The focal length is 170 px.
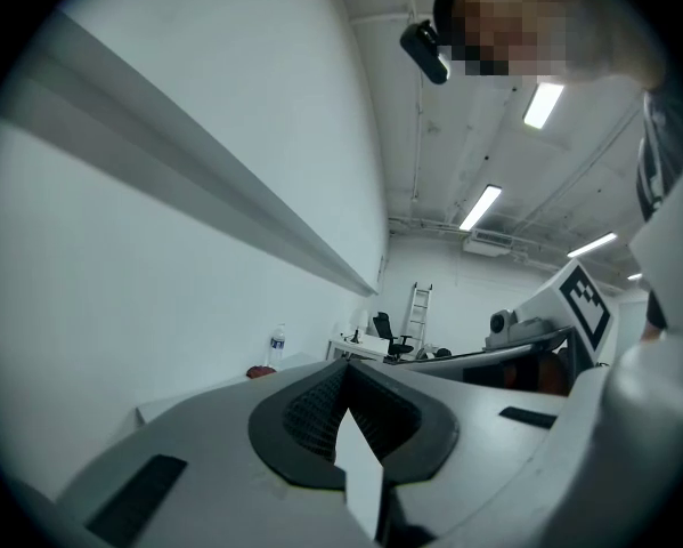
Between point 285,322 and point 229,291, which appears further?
point 285,322

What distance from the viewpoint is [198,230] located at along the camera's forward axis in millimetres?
367

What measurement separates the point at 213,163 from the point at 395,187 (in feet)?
8.098

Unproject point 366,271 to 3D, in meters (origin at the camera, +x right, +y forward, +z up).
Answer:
(0.270, 1.836, 0.031)

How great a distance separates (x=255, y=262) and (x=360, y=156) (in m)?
0.994

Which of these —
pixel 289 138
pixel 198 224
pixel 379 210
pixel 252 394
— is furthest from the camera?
pixel 379 210

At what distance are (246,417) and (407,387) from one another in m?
0.070

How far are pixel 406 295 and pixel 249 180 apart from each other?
12.093 feet

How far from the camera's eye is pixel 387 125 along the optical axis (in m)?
1.347

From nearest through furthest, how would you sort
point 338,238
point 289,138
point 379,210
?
point 289,138
point 338,238
point 379,210

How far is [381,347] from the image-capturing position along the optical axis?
1.564 metres

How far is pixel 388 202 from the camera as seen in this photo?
8.917ft

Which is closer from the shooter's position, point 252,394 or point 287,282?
point 252,394

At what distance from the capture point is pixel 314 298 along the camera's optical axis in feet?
3.654

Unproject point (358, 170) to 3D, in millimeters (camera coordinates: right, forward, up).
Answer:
(115, 1061, 697)

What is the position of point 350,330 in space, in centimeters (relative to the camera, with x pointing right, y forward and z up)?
(12.2, 221.7, -75.2)

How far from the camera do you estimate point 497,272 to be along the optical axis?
3156 mm

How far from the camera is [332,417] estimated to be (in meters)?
0.084

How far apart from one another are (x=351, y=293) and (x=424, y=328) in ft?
7.382

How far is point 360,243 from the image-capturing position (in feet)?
4.695

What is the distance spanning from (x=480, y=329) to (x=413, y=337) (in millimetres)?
1527

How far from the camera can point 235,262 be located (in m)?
0.508

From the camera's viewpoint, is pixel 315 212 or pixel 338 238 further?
pixel 338 238
